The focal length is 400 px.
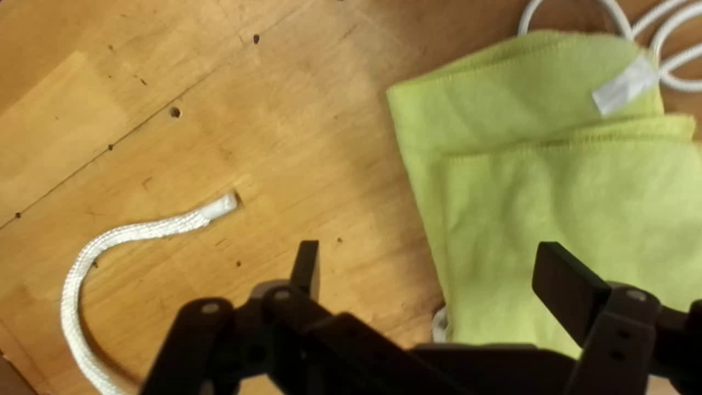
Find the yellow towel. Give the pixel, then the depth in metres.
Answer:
(548,208), 0.257 metres

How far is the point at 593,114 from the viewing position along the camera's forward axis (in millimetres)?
249

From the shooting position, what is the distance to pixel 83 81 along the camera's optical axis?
335 mm

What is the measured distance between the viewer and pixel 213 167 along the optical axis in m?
0.332

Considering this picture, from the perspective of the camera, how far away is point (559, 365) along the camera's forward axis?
0.090m

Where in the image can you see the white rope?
[81, 264]

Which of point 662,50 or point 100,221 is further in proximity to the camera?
point 100,221

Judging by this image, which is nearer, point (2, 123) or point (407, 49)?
point (407, 49)

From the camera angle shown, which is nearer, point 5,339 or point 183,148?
point 183,148

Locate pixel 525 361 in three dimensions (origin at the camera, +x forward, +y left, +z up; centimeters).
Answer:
(9.1, -3.9, -3.6)

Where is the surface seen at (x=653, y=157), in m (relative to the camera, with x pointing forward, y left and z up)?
(0.239, -0.179, 0.025)

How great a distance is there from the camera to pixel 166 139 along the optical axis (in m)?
0.333

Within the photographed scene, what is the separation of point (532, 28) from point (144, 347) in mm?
427

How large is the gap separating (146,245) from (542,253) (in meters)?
0.332

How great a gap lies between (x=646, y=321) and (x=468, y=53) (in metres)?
0.217

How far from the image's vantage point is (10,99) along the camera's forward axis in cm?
35.3

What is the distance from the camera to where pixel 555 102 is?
0.256m

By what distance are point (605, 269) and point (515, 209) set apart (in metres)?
0.062

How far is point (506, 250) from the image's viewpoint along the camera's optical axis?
0.855 feet
